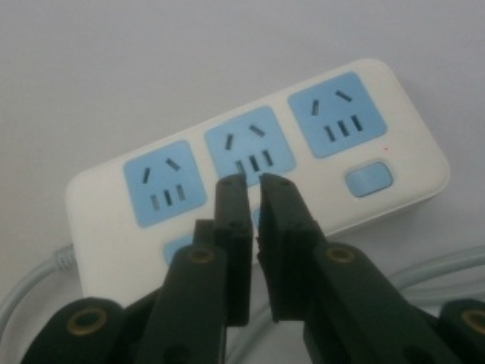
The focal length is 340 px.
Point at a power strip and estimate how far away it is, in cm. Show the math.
Position in the image: (334, 133)
Opposite edges: (76, 254), (420, 118)
Size in the image = √((420 − 76)² + (254 − 118)²) = 370 px
Actual size ≈ 16.3 cm
Depth = focal length × actual size / size in the image = 340 × 16.3 / 370 = 15.0 cm
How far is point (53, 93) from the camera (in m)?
0.22
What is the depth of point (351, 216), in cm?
13.6
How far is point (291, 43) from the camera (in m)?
0.20
